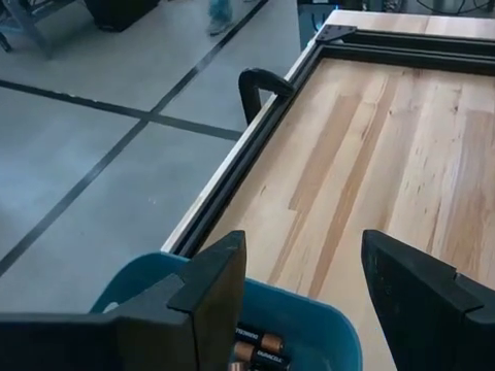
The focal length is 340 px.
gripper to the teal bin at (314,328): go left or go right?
right
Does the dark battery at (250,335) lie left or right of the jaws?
left
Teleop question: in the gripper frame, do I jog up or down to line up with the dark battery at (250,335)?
down
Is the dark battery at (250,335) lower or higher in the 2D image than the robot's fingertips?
lower
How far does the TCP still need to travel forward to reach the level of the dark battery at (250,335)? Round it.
~13 cm
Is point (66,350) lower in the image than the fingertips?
yes
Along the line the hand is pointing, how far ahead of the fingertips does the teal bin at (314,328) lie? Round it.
~11 cm
